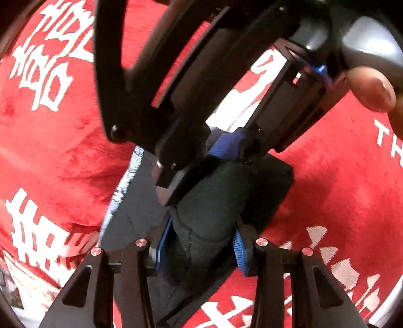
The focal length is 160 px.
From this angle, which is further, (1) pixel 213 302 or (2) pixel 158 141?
(1) pixel 213 302

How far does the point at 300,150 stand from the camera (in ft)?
0.515

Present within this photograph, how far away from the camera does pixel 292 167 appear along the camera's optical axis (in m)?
0.157

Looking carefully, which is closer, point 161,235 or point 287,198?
point 161,235

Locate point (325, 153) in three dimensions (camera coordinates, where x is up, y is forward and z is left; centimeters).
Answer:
(2.0, 13.9, -14.1)

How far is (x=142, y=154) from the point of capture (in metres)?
0.202

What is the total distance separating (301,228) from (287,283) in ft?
0.195

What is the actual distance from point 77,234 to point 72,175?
162mm

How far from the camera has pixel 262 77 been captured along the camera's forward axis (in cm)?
24.3

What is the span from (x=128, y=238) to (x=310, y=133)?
0.849 feet

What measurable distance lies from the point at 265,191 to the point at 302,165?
5.6cm

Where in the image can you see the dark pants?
(214,210)

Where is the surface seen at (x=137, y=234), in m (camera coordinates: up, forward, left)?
(-0.073, 0.161, 0.076)

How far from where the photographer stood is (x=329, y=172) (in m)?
0.131

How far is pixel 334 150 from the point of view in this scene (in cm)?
13.3

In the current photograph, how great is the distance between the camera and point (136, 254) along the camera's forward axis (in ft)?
0.213

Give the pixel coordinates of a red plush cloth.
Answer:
(63, 141)

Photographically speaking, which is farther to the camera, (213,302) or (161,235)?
(213,302)

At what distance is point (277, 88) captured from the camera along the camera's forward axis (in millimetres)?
66
